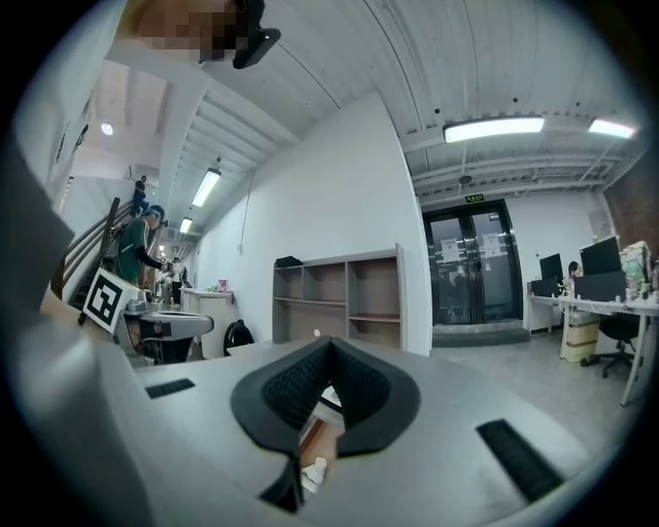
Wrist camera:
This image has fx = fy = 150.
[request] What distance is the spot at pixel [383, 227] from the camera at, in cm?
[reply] Depth: 81 cm.
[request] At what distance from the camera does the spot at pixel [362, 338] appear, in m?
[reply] 0.78 m from the camera.
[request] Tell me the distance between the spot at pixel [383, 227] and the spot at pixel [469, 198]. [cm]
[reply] Straight line: 244 cm.
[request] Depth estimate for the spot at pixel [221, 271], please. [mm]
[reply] That's 2077 mm.
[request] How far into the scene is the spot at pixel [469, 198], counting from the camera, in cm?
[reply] It's 197 cm away.
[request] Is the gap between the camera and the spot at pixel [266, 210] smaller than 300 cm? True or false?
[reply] True
